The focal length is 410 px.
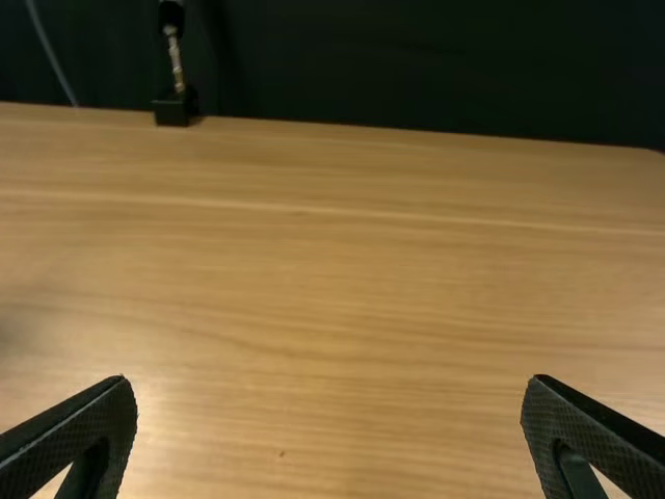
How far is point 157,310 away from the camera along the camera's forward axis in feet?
0.96

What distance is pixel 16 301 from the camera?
29.1cm

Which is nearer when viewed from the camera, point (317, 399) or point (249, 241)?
point (317, 399)

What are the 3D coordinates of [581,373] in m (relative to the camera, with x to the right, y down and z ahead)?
(0.171, 0.082, 0.267)

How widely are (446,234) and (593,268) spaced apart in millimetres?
131

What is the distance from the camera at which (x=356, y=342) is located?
0.915 ft

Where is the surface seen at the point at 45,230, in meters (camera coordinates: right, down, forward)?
(-0.253, -0.019, 0.360)

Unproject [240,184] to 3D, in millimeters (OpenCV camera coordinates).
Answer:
(-93, -73, 440)

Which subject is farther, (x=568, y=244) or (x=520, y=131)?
(x=520, y=131)

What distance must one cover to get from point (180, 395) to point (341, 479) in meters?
0.11

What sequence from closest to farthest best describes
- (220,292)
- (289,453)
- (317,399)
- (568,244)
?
(289,453) → (317,399) → (220,292) → (568,244)

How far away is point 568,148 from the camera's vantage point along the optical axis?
570 millimetres

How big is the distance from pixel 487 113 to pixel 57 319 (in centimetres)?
63.4

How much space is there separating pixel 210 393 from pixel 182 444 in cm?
3.3

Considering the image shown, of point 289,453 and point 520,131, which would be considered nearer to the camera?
point 289,453

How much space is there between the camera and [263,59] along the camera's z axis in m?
0.64

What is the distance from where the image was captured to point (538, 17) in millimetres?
558

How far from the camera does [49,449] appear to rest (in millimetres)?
68

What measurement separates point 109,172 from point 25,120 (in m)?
0.22

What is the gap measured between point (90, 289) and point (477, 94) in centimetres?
59.3

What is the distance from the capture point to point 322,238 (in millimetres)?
371

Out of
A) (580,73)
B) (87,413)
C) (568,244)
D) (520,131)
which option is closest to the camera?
(87,413)

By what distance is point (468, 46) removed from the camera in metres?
0.59
